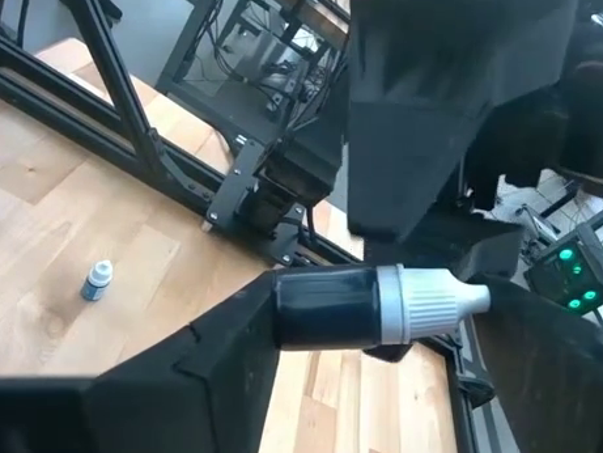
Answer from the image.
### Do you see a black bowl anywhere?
no

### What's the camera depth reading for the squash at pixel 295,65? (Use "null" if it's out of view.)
null

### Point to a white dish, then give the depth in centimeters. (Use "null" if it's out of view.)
null

### Give the pixel coordinates of a dark bottle. (Use "null" if it's out of view.)
327,307

### Report the depth value at pixel 480,259.
about 14.7 cm

### depth from camera for pixel 162,356
about 6.5 cm

